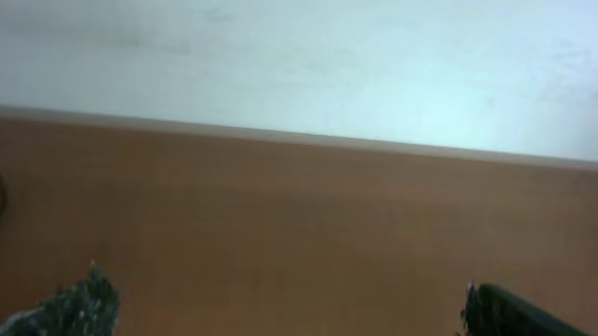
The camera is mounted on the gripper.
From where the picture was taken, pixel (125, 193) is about 46.1 cm away.
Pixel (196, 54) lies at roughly 53.7 cm from the camera.
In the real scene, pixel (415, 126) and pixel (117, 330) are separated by 51.9 cm, point to point.
